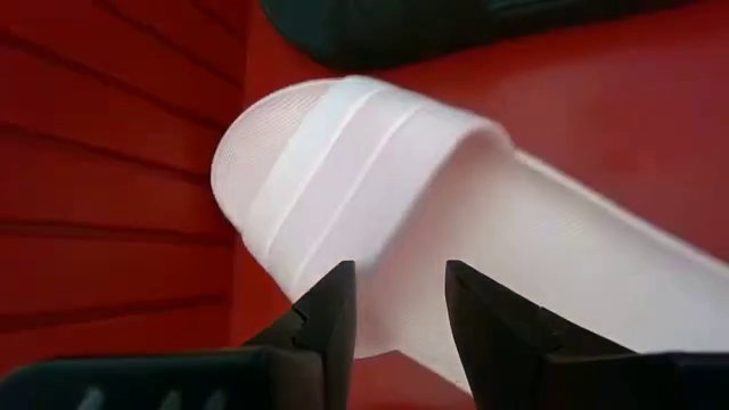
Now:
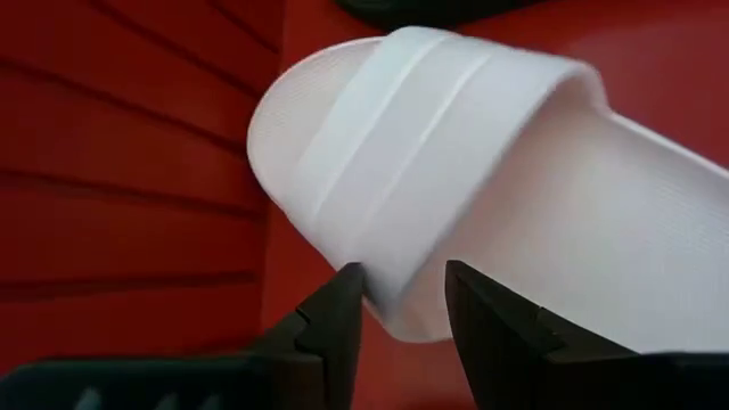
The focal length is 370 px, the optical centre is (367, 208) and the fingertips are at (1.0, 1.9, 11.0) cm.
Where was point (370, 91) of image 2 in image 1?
[317, 135]
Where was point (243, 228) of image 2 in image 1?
[210, 254]
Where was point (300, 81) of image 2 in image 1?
[259, 119]
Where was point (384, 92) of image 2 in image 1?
[329, 136]
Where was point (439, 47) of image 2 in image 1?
[376, 97]
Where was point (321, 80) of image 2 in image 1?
[277, 119]
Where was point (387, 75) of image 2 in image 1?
[332, 121]
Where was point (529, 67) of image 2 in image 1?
[449, 118]
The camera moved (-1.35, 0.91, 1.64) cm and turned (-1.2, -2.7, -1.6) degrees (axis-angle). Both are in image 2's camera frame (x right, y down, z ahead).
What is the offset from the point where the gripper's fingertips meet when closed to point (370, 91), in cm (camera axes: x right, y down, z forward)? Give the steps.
In image 1: (317, 135)
Lens distortion: small
Without the rotation = (317, 135) rotated by (1.2, 2.7, 1.6) degrees = (337, 126)
Parallax in y = 126 - 91 = 35 px
Pixels from centre = 126 - 208 = -82 px
Depth = (focal length * move down - pixels from centre * move ahead) / parallax = (370 * 0.91 - (-82) * 1.64) / 35 = (336.7 - (-134.48)) / 35 = 471.18 / 35 = 13.5 cm
Right of the camera = (x - centre x) * depth / focal length = (370 - 367) * 13.5 / 370 = 0.1 cm
Down from the camera = (y - centre y) * depth / focal length = (91 - 208) * 13.5 / 370 = -4.3 cm
Offset = (right, down, depth) - fingertips = (0.1, -4.3, 13.5) - (1.0, 1.9, 11.0) = (-0.9, -6.2, 2.5) cm
Between the fingers? no
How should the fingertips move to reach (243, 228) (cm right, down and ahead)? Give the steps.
In image 1: (210, 254)
Lens distortion: small
Without the rotation = (210, 254) rotated by (1.2, 2.7, 1.6) degrees = (229, 241)
Parallax in x = 229 - 243 = -14 px
Pixels from centre = 229 - 367 = -138 px
Depth = (focal length * move right - pixels from centre * move ahead) / parallax = (370 * (-1.35) - (-138) * 1.64) / (-14) = (-499.5 - (-226.32)) / (-14) = -273.18 / (-14) = 19.5 cm
Right of the camera = (x - centre x) * depth / focal length = (243 - 367) * 19.5 / 370 = -6.5 cm
Down from the camera = (y - centre y) * depth / focal length = (228 - 208) * 19.5 / 370 = 1.1 cm
Offset = (right, down, depth) - fingertips = (-6.5, 1.1, 19.5) - (1.0, 1.9, 11.0) = (-7.5, -0.8, 8.5) cm
Between the fingers? no
